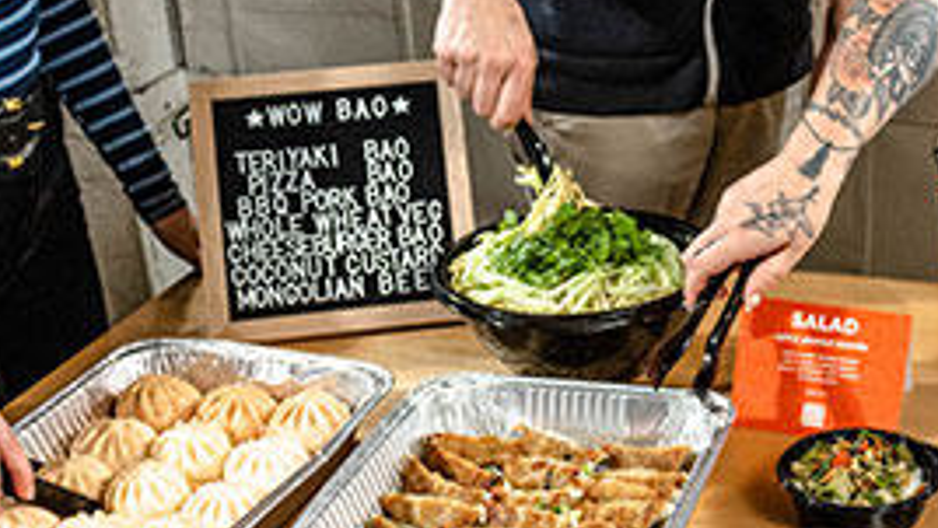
(1) Does the black bowl located at (568, 333) lie beyond 0.8 meters of the camera?
Solution: yep
(2) From where this photo was taken, how far away is pixel (526, 494)? A rough figure will do.
Solution: ~1.7 meters
(3) what is distance between the black bowl located at (568, 333) and pixel (260, 211)
A rough figure will do.
Solution: ~0.4 meters
(4) Depth estimate for pixel (61, 225), please. A rough figure will do.
Solution: ~2.1 meters
(5) For pixel (435, 498) and pixel (260, 211), whose distance to the camera is larger?
Solution: pixel (260, 211)
(6) What's the length of the vector from pixel (435, 498) to pixel (61, 225)? A rough figure will do.
Solution: ~0.7 meters
